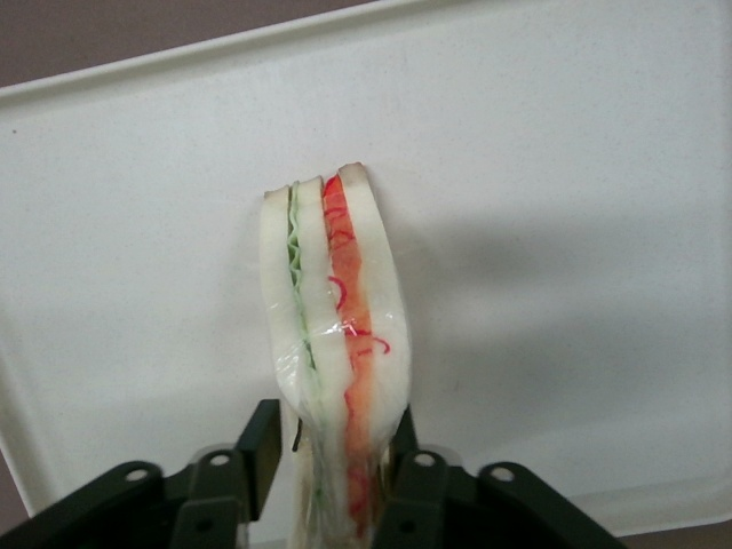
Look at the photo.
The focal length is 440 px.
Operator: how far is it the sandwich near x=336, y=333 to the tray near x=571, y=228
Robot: 12.6 centimeters.
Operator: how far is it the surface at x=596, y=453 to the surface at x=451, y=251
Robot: 13.1 centimeters.
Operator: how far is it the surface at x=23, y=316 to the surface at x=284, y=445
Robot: 14.4 centimeters.
